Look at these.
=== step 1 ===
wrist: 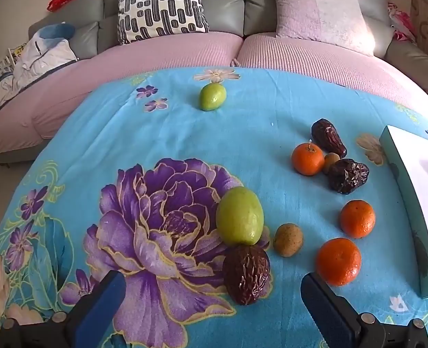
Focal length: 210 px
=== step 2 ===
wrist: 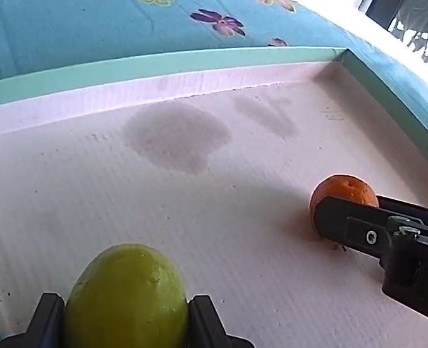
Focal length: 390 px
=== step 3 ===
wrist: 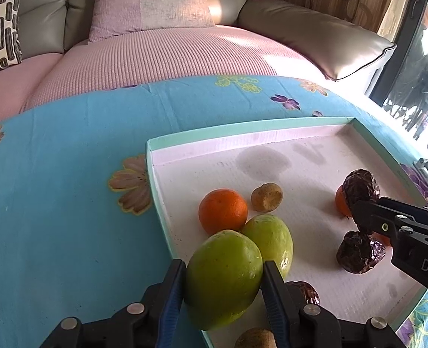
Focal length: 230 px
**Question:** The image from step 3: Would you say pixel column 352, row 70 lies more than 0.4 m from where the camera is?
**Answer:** yep

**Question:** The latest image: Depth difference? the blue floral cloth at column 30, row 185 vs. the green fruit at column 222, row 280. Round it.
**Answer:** Something like 0.09 m.

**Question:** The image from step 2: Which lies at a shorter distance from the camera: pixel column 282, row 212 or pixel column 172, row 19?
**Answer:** It looks like pixel column 282, row 212 is nearer.

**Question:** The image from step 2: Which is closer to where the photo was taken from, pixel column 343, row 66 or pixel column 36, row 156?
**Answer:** Pixel column 36, row 156 is nearer the lens.

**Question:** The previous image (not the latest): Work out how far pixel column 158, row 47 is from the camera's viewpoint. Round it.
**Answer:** That's 0.26 m.

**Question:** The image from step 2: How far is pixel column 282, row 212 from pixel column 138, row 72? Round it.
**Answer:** They're about 0.10 m apart.

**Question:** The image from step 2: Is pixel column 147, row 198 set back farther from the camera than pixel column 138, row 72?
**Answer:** nope

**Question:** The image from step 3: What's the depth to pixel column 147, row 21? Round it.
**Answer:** The depth is 0.57 m.

